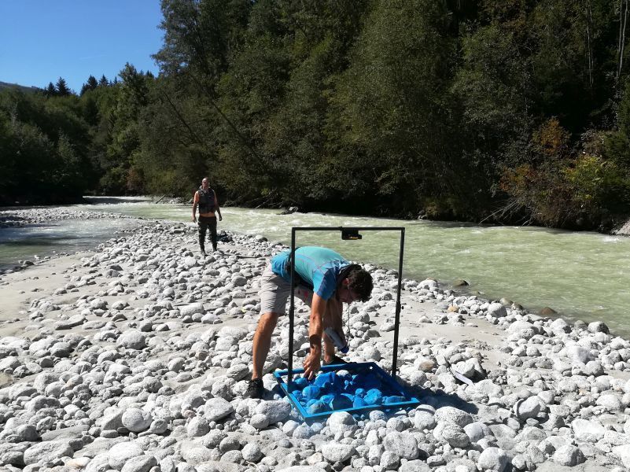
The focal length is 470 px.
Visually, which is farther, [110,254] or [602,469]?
[110,254]

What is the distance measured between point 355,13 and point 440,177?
48.0ft

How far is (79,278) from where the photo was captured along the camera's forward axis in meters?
9.86

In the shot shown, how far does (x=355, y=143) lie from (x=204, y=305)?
22190 millimetres

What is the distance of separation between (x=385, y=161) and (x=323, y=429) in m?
25.6

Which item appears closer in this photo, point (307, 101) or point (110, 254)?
point (110, 254)

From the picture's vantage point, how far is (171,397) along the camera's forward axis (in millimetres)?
4246

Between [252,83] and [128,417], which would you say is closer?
[128,417]

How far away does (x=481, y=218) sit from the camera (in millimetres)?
23312

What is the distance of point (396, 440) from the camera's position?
3299 mm

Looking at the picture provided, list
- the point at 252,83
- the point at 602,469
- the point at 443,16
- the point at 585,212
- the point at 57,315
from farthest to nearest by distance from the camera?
1. the point at 252,83
2. the point at 443,16
3. the point at 585,212
4. the point at 57,315
5. the point at 602,469

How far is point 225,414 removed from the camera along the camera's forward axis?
150 inches

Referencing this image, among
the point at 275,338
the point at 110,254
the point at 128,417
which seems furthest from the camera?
the point at 110,254

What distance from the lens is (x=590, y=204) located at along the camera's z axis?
1852 centimetres

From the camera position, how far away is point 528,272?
436 inches

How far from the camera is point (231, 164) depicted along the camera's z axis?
3978 cm

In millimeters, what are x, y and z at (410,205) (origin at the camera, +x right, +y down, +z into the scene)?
(5608, -1770, 27609)

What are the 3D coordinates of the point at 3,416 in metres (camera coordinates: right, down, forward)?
(-2.60, 1.50, 3.94)

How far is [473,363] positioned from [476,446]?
1.47m

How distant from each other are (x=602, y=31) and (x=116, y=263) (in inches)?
926

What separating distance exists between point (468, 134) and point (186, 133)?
30491 millimetres

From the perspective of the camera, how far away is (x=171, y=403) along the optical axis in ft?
13.2

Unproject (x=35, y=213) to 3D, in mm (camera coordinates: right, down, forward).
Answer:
(-19762, -1587, 33438)
